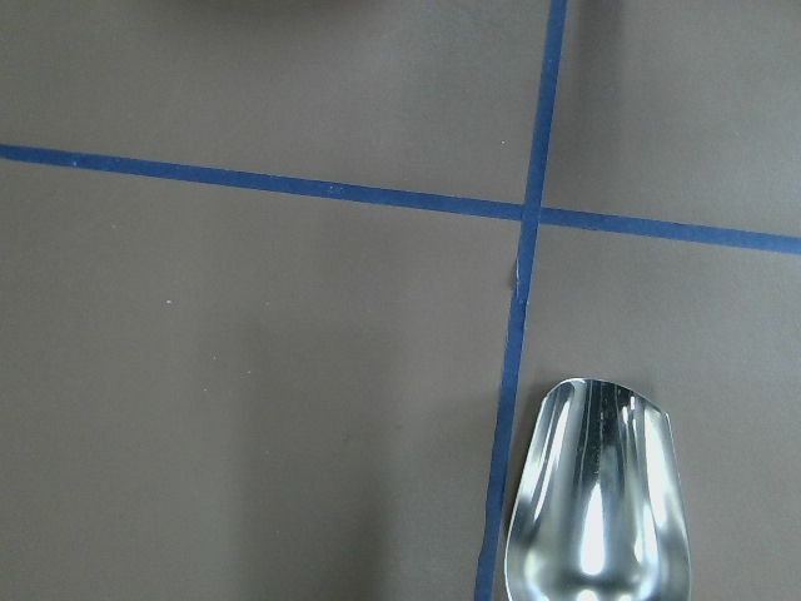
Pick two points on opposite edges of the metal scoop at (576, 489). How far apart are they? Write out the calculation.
Actual size ≈ 9.3 cm
Edge pixels: (517, 489), (680, 489)
Size in pixels = 680 − 517 = 163 px
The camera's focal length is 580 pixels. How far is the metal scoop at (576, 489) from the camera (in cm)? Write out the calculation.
Distance = focal length × actual size ÷ size in pixels = 580 × 9.3 ÷ 163 = 33.1 cm
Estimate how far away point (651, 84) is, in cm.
34.7
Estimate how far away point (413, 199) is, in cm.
35.2
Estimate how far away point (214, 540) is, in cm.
35.3
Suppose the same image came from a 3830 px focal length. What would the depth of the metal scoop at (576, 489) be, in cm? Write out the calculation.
Distance = focal length × actual size ÷ size in pixels = 3830 × 9.3 ÷ 163 = 218.5 cm
